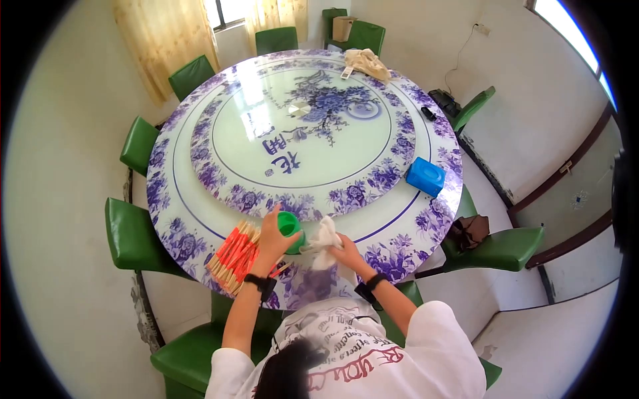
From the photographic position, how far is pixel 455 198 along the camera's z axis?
29.37 inches

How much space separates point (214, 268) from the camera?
620 mm

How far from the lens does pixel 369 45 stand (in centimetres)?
152.5

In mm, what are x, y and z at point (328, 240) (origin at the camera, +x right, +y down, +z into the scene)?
(35, 101, 540)

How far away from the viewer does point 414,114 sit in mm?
943

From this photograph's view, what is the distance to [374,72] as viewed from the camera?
3.342 feet

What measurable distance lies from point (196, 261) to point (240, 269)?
203 mm

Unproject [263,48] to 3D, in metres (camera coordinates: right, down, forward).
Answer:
(-0.439, -1.312, 1.350)

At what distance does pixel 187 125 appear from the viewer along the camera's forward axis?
923mm

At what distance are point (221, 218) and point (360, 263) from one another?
1.715 feet

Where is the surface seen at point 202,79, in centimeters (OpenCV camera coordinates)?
(-86.7, -94.2, 119.2)

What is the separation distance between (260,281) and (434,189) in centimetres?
69.8

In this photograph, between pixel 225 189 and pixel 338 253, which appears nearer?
pixel 338 253

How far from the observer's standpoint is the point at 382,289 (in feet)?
1.466

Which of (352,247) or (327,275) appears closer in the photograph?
(352,247)

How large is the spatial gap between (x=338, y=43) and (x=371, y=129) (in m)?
1.879

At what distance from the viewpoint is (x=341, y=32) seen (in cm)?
175.2

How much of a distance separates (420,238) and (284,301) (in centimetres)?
53.0

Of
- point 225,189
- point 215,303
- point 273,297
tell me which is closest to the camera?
point 273,297

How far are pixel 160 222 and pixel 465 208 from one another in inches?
63.88

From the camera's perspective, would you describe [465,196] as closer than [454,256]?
No

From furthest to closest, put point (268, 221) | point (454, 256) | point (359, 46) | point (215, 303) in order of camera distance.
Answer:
point (359, 46)
point (454, 256)
point (215, 303)
point (268, 221)

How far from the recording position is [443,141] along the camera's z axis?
34.43 inches
